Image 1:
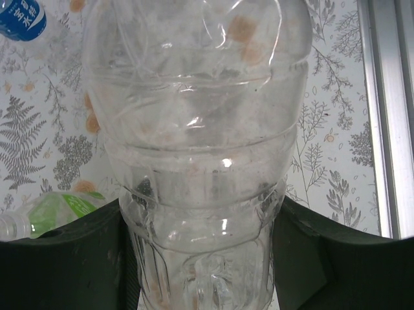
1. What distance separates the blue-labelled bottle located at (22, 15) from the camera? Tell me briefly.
Roughly 12.1 inches from the viewpoint.
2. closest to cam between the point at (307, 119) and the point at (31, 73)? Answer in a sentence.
That's the point at (307, 119).
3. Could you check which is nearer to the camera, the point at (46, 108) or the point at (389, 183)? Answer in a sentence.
I'd say the point at (389, 183).
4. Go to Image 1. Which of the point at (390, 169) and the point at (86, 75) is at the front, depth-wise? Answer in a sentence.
The point at (390, 169) is closer.
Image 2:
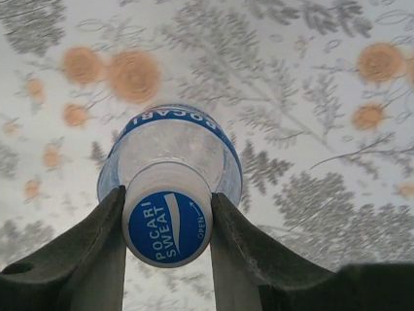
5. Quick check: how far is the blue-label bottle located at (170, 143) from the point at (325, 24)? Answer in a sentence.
It comes to 7.0 inches.
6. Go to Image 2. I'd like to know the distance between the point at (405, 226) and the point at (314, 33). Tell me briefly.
Somewhere around 6.7 inches.
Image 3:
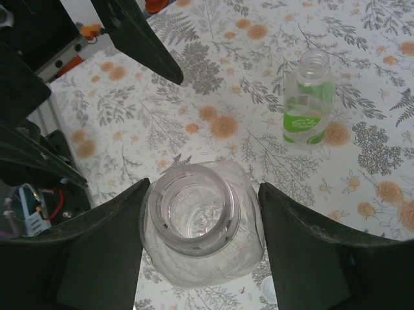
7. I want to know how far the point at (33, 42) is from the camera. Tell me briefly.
About 7.0 inches.
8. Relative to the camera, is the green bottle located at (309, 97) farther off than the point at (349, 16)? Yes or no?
No.
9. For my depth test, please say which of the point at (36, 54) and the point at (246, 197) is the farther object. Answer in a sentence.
The point at (36, 54) lies farther out.
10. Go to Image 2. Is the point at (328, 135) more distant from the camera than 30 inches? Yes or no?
No.
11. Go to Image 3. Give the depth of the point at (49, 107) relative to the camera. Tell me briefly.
Approximately 22.1 inches.
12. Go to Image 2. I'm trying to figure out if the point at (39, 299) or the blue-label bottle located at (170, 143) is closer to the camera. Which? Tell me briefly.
the point at (39, 299)
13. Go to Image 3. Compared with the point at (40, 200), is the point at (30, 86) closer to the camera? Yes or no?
Yes.
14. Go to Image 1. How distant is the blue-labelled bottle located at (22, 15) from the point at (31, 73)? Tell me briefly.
~5.3 inches
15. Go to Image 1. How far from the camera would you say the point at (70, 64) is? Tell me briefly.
Approximately 15.9 inches.
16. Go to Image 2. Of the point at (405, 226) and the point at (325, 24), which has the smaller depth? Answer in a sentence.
The point at (325, 24) sits closer.
